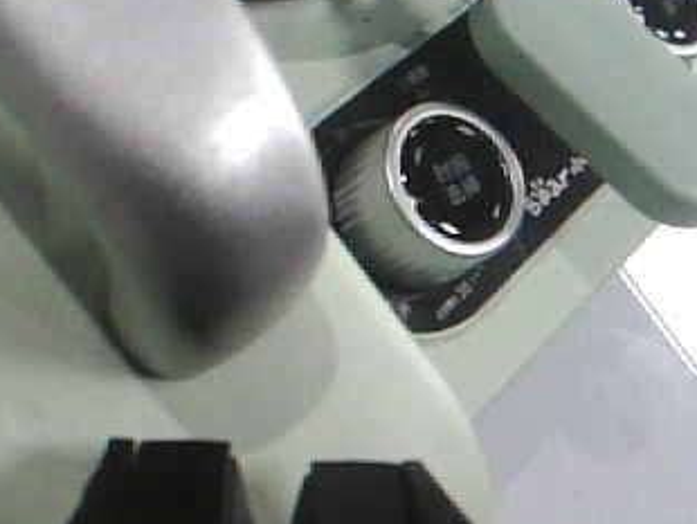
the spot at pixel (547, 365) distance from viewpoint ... 12 in
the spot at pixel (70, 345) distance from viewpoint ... 5 in
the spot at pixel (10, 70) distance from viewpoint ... 4 in
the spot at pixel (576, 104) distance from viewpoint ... 8 in
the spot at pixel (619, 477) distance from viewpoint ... 12 in
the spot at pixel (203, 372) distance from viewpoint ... 5 in
